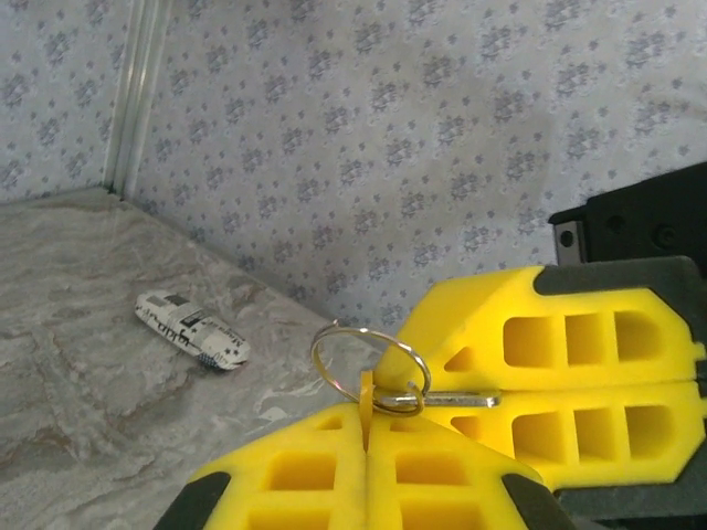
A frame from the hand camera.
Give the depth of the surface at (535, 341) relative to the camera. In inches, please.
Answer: In camera coordinates, the surface at (535, 341) has a depth of 3.6 in.
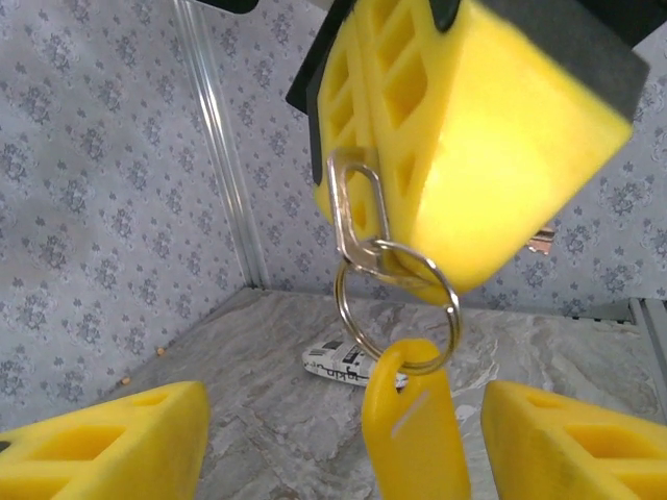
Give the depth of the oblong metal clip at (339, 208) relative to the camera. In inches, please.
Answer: In camera coordinates, the oblong metal clip at (339, 208) has a depth of 2.6 in.
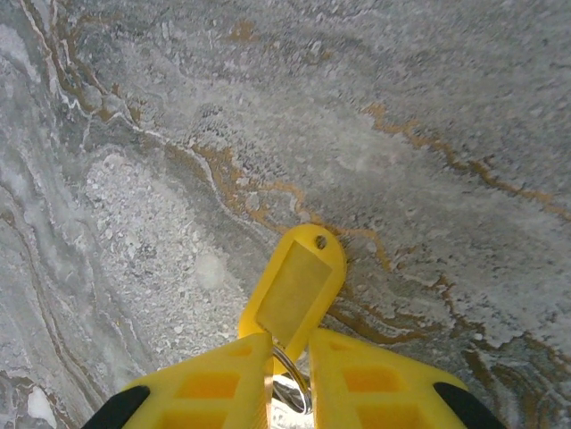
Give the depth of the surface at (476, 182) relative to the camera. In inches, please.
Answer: In camera coordinates, the surface at (476, 182) has a depth of 3.2 in.
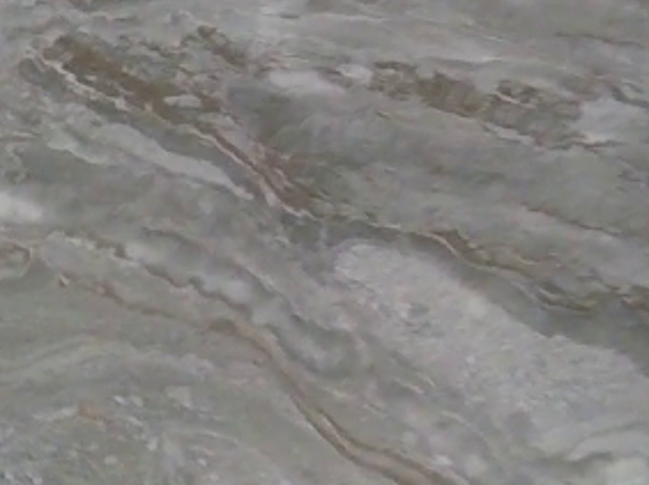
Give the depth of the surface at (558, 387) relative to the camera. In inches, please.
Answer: In camera coordinates, the surface at (558, 387) has a depth of 15.1 in.
